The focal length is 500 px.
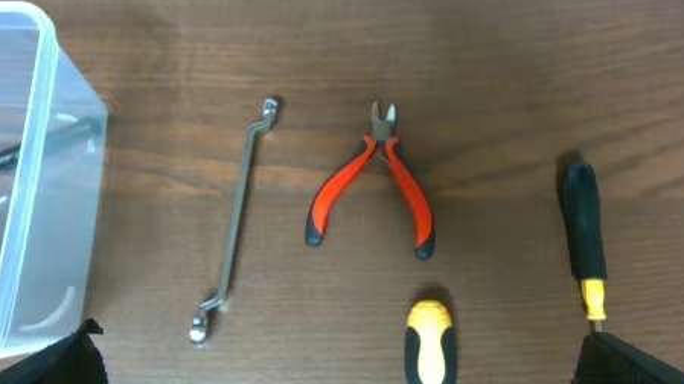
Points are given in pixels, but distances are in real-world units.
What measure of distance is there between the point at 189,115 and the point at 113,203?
0.08m

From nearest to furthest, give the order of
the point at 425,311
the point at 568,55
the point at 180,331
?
the point at 425,311
the point at 180,331
the point at 568,55

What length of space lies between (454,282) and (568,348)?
79 mm

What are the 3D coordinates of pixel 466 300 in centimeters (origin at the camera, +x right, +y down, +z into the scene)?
(7.8, 6.8, 31.0)

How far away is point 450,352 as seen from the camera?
277 millimetres

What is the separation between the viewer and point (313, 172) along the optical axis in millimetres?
333

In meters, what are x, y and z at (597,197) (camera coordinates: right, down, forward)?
(0.162, 0.003, 0.314)

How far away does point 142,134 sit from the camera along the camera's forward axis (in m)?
0.34

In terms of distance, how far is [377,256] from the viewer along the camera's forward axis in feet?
1.04

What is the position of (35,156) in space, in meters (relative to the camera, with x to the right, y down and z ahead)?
(-0.147, -0.017, 0.233)

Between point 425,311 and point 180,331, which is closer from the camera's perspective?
point 425,311

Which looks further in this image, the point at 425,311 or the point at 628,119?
the point at 628,119

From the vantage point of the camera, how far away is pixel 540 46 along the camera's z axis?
0.36 m

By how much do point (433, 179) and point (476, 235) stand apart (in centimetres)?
4.6

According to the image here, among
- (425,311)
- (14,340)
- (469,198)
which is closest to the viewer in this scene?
(14,340)

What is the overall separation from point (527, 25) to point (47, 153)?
0.33 meters

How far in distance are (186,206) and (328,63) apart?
0.14m

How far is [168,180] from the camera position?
0.33 meters

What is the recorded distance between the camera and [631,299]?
1.022 feet

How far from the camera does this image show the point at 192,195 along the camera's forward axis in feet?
1.07

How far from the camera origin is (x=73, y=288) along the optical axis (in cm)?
29.1

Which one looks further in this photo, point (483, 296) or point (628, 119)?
point (628, 119)

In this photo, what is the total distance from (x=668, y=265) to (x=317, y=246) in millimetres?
225
